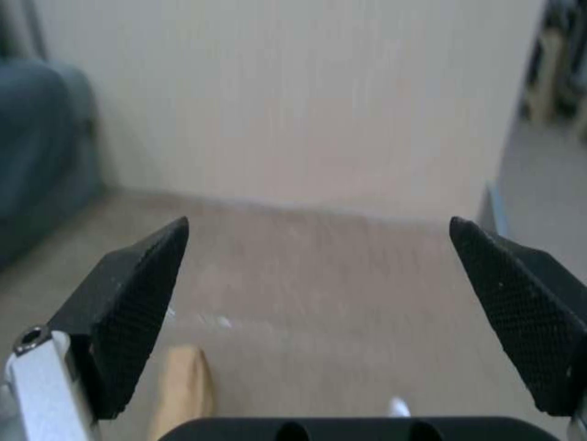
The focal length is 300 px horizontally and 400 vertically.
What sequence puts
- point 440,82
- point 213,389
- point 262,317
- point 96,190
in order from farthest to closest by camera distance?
1. point 96,190
2. point 440,82
3. point 262,317
4. point 213,389

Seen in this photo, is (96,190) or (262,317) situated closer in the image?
(262,317)

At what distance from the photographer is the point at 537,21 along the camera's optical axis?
0.703 meters

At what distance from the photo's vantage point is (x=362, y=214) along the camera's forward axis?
95.6 centimetres

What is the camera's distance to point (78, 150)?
0.888 meters

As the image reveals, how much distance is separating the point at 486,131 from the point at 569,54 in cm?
186.1

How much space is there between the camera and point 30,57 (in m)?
0.876

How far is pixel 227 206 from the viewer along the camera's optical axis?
957 millimetres

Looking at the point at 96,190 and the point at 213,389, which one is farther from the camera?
the point at 96,190

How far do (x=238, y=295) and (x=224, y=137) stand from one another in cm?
42.0

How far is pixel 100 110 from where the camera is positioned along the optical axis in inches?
36.51

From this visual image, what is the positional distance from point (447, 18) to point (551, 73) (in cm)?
190.7

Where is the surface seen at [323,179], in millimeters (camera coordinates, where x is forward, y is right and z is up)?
(932, 91, 98)

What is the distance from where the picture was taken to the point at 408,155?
34.29 inches

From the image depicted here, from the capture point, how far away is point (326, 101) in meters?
0.842

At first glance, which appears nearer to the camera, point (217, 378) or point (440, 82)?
point (217, 378)

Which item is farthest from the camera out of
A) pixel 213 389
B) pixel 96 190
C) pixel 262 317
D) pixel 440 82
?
pixel 96 190

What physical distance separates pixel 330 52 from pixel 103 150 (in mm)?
770

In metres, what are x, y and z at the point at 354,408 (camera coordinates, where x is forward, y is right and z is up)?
(0.474, 0.096, -0.224)

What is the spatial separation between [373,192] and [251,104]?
1.382 ft

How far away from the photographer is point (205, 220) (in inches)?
35.04

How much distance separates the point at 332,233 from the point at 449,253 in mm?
318

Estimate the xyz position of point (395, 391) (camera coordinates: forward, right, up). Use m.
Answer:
(0.497, 0.171, -0.214)
